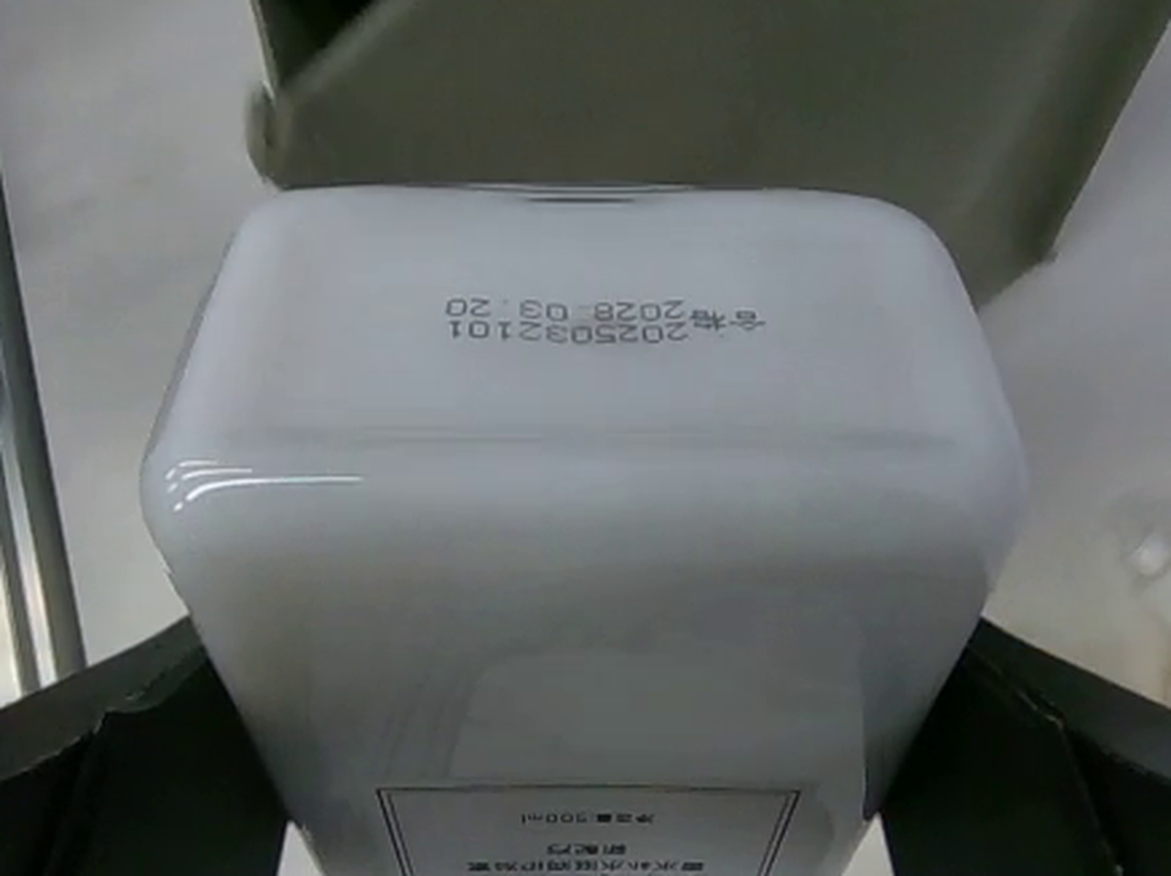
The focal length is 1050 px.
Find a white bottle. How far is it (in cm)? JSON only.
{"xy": [580, 513], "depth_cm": 7.8}
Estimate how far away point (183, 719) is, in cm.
10.0
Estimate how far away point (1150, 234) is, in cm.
42.7
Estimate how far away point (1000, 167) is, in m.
0.322
